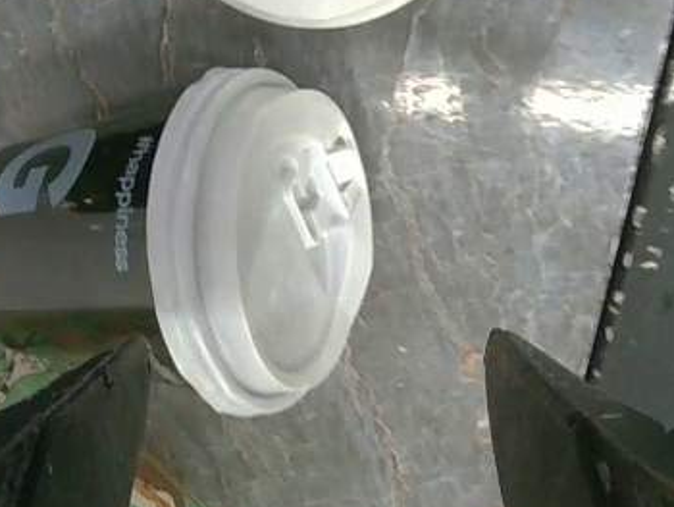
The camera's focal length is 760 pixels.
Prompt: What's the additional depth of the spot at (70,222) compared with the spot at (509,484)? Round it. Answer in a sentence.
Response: Depth-wise, the spot at (70,222) exceeds the spot at (509,484) by 5 cm.

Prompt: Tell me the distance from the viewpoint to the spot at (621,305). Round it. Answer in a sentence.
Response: The spot at (621,305) has a depth from the camera of 25 cm.

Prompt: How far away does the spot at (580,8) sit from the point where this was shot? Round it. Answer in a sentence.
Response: The picture puts the spot at (580,8) at a depth of 20 cm.

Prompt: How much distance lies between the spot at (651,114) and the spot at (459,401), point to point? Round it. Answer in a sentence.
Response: A straight line from the spot at (651,114) to the spot at (459,401) would be 12 cm long.

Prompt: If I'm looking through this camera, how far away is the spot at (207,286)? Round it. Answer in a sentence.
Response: From the lens, the spot at (207,286) is about 16 cm away.

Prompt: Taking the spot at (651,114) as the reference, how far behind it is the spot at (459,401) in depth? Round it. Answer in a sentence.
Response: Behind the spot at (651,114), at a greater camera distance, sits the spot at (459,401), by 7 cm.

